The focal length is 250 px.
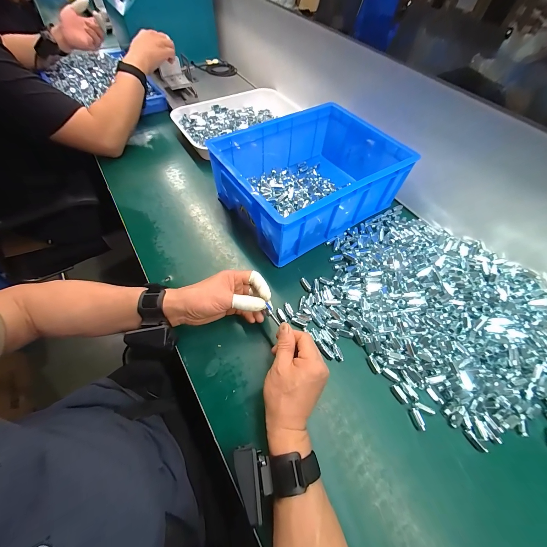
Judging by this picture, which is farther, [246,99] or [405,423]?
[246,99]

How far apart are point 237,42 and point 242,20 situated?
74 mm

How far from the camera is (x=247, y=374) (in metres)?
0.371

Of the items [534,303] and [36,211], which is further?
[36,211]

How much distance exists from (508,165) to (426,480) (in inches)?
20.16

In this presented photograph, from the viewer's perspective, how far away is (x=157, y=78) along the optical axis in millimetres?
783

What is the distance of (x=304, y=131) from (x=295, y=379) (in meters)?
0.548

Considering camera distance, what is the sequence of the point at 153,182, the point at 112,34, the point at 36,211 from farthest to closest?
the point at 112,34
the point at 36,211
the point at 153,182

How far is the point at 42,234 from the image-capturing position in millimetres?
774

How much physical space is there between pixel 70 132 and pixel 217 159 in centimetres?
37.2

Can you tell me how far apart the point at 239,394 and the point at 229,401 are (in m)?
0.016

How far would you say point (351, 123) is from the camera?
55.7 centimetres

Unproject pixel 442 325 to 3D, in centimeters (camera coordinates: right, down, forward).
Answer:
(26.6, 8.2, 38.6)

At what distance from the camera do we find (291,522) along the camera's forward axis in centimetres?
24.0

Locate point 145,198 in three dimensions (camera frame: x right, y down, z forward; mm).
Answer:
(-297, -174, 571)

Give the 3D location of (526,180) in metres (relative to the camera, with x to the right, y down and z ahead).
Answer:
(0.434, -0.159, 0.420)

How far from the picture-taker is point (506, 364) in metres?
0.365

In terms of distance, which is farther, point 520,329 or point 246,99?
point 246,99

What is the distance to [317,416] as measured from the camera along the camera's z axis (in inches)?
13.51

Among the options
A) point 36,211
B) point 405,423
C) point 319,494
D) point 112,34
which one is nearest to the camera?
point 319,494

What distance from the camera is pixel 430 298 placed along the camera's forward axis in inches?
16.04

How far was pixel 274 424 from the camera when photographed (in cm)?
28.6

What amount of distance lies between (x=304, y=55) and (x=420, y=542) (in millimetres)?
1053
